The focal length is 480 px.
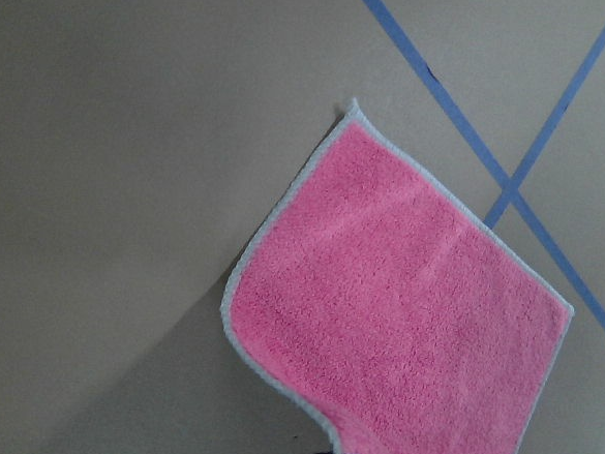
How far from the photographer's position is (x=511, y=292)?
12.97 inches

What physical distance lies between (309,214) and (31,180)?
0.131 metres

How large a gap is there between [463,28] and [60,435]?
0.315m

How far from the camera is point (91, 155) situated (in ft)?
0.691

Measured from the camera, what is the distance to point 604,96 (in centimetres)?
37.1

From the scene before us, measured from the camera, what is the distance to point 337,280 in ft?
0.868

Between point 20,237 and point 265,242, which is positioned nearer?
point 20,237

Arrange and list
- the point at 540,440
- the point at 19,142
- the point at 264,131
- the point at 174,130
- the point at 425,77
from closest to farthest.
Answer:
the point at 19,142, the point at 174,130, the point at 264,131, the point at 425,77, the point at 540,440

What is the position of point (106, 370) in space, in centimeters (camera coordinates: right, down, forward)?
(-8.8, 6.5, 21.6)

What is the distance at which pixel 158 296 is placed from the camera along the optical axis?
225 millimetres

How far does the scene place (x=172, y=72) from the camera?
22.5 cm

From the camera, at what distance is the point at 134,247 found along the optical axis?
0.722 feet

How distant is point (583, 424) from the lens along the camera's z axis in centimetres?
37.3

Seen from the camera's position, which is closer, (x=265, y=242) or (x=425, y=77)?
(x=265, y=242)

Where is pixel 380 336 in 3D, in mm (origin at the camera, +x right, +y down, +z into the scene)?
(45, 64, 279)

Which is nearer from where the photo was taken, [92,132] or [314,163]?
[92,132]

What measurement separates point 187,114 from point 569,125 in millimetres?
282

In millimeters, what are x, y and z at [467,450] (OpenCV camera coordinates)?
(108, 147, 315)

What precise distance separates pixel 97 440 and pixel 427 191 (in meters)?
0.219

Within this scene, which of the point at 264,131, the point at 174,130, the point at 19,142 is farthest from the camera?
the point at 264,131

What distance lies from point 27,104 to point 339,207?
0.511ft

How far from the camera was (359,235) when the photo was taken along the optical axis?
0.271 meters
